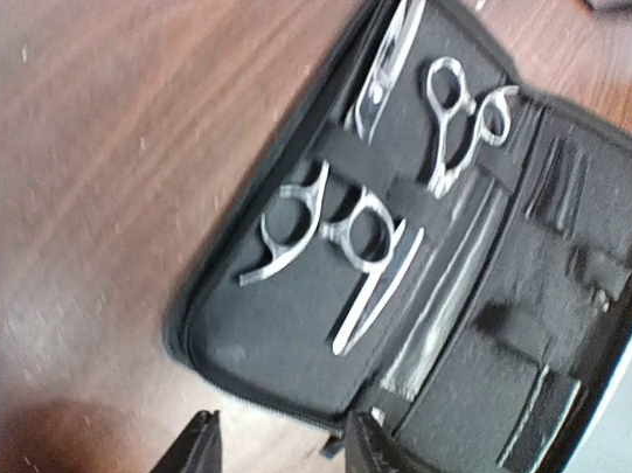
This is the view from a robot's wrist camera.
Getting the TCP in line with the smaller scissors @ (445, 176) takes 75mm to the right and 37mm up.
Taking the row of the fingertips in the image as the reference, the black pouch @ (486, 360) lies above it.
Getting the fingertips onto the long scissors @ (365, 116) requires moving 34mm to the right, 63mm up and 104mm forward.
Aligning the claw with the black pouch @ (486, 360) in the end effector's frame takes 98mm to the right and 39mm down.
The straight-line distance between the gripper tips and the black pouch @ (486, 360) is 122mm.
